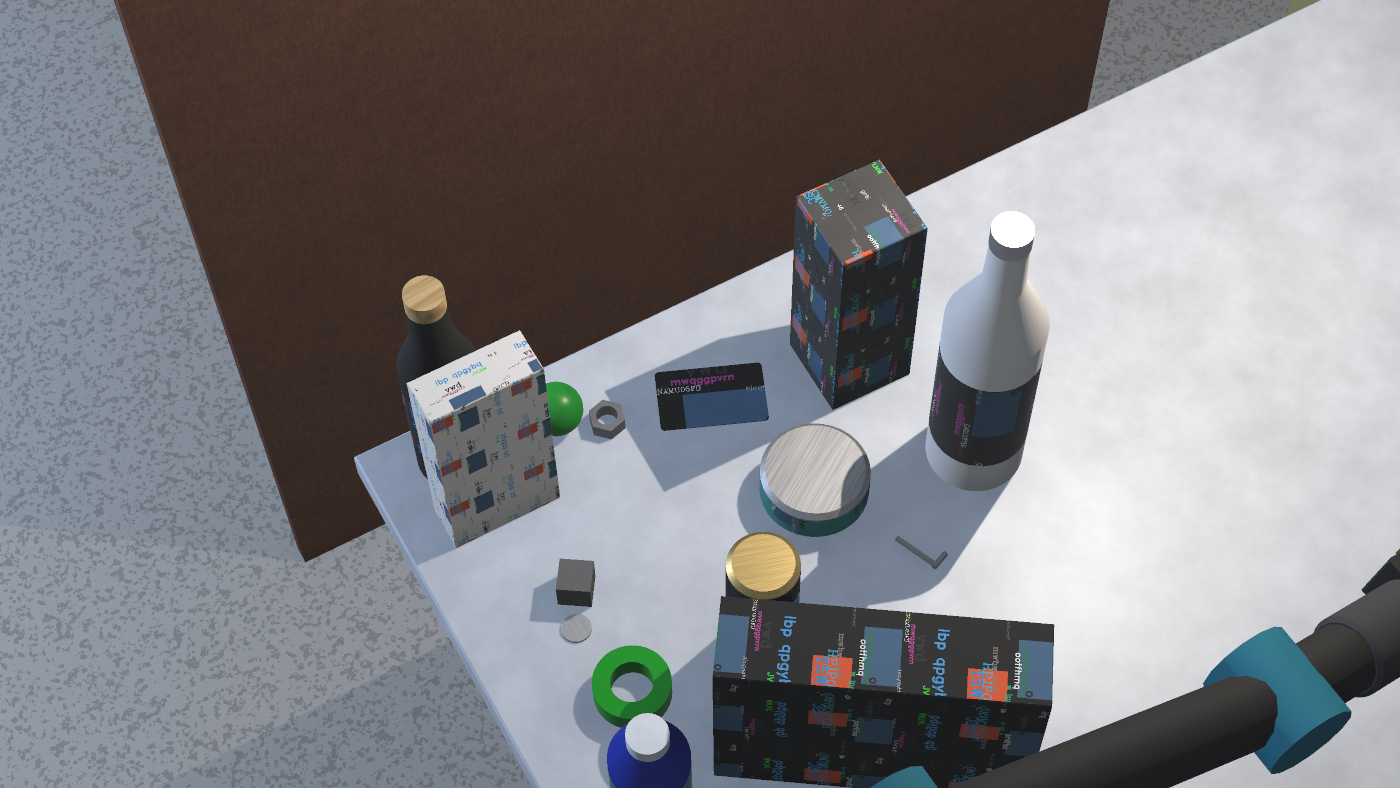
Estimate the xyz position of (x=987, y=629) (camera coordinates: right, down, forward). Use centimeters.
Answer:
(19.3, 15.8, 161.5)

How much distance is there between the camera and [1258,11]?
123.07 inches

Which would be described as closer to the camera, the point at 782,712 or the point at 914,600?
the point at 782,712

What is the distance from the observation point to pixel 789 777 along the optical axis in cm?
173.7

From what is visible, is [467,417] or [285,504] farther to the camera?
[285,504]

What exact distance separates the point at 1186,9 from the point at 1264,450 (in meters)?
1.373

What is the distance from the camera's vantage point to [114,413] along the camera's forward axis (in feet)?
9.295

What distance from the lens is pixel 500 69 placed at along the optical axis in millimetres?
2207

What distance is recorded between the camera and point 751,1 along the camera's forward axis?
7.622ft

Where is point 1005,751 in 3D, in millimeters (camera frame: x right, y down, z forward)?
(210, 246, 1658)

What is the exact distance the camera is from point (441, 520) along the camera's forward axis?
6.078ft

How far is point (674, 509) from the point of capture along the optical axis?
1862 mm

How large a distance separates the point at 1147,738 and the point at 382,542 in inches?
56.92

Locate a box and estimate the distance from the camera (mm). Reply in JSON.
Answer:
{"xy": [874, 693], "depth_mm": 1596}

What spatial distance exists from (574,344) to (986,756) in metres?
1.088

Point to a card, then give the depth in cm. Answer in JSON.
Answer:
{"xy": [711, 396], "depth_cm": 191.2}

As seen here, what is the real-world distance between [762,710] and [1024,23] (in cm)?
119.3

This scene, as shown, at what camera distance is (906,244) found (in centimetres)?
175.0

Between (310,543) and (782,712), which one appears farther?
(310,543)
